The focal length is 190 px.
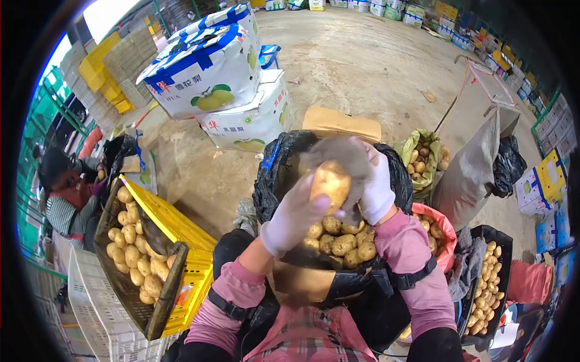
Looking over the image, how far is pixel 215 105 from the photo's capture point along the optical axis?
0.66 metres

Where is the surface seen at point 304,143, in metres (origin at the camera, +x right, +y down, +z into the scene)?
(0.019, -0.176, 0.618)

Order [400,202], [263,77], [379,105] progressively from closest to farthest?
[400,202], [263,77], [379,105]

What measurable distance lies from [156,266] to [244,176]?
65.1cm

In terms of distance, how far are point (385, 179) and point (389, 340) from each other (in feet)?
1.27

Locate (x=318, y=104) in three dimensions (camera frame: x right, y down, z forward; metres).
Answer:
(0.135, -0.615, 1.141)

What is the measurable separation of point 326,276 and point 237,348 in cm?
28.9

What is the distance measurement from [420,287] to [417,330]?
8.0cm

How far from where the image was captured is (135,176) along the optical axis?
0.81m

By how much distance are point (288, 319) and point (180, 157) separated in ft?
3.94

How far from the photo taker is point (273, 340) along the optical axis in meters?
0.34

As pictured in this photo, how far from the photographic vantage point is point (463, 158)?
1.485ft

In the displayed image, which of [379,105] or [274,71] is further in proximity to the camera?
[379,105]

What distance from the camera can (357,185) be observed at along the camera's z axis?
24.5cm

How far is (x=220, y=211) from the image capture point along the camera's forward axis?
0.91 meters

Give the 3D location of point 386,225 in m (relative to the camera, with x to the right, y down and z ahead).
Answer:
(0.137, 0.047, 0.264)

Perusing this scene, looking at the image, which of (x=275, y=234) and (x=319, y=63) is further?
(x=319, y=63)

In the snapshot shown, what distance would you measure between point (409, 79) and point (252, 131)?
5.359ft

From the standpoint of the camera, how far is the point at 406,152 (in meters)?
0.66

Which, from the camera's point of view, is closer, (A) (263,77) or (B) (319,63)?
(A) (263,77)

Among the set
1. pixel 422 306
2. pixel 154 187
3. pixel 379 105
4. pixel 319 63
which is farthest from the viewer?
pixel 319 63

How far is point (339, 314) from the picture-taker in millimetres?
417

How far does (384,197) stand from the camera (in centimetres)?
25.7
